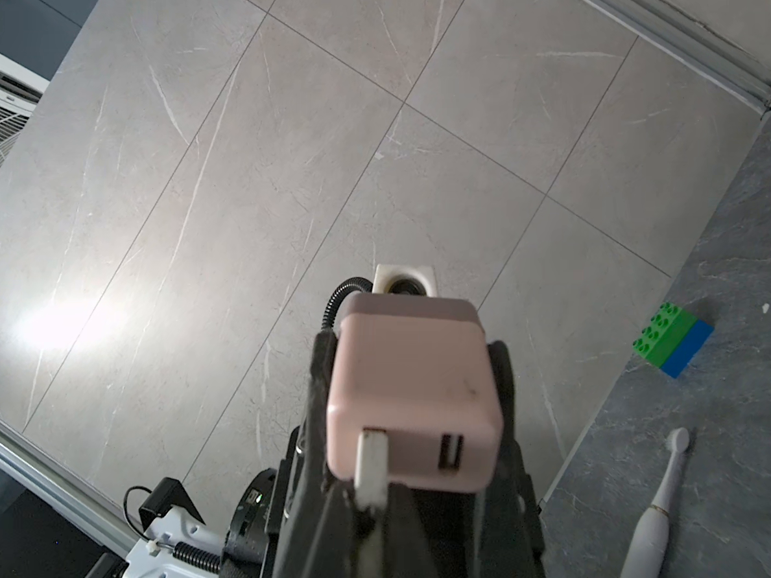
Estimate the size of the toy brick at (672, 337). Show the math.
True size ≈ 6.5 cm
Edge pixels: (652, 364), (691, 313)
Size in the image = sqrt((691 - 652)^2 + (364 - 313)^2) = 64 px
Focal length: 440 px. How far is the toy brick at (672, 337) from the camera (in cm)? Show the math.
Distance from the camera = focal length * true size / size in the image = 440 * 6.5 / 64 = 44.7 cm
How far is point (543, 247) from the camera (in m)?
0.649
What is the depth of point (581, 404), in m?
0.636
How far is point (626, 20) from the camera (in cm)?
65.6
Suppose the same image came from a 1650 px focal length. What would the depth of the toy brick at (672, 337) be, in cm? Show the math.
Distance from the camera = focal length * true size / size in the image = 1650 * 6.5 / 64 = 167.6 cm
